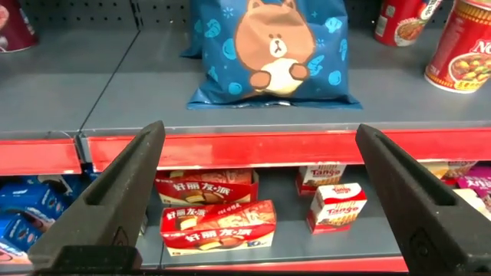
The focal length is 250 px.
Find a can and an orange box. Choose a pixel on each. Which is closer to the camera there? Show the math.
Can: at (457, 71), depth ≈ 33.3 cm
Orange box: at (210, 228), depth ≈ 53.6 cm
Compare the depths: 33.3 < 53.6
Answer: can
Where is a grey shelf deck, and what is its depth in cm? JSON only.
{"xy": [157, 79], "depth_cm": 35.7}
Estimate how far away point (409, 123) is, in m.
0.300
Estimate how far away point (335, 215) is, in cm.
58.9
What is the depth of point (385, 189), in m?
0.102
